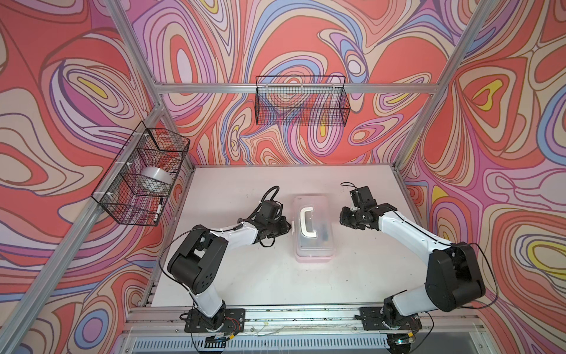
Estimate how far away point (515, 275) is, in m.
0.63
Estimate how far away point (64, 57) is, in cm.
55.6
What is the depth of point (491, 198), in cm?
69.9
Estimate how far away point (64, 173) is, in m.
0.55
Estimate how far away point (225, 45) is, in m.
0.83
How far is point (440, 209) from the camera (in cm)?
93.5
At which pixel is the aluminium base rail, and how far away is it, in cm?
(276, 328), 73.5 cm
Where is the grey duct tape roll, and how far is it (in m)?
(159, 174), 0.751 m
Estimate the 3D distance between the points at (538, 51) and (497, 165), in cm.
31.0
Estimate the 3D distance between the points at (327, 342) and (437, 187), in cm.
77.1
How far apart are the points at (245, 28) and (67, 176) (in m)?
0.73
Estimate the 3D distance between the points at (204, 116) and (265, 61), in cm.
39.1
